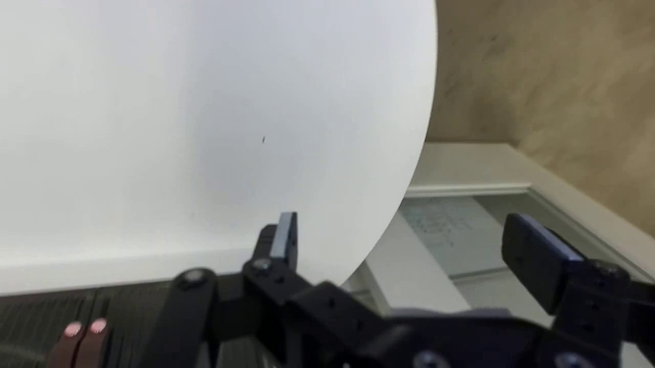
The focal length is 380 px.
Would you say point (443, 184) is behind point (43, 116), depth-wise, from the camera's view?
Yes.
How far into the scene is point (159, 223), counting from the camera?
54.1 centimetres.
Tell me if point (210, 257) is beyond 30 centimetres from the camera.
Yes.
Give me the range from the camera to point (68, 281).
50.6 centimetres.
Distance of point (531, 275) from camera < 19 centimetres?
Yes.
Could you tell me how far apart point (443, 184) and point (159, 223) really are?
90.6 centimetres.
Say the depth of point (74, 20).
38.4 centimetres.
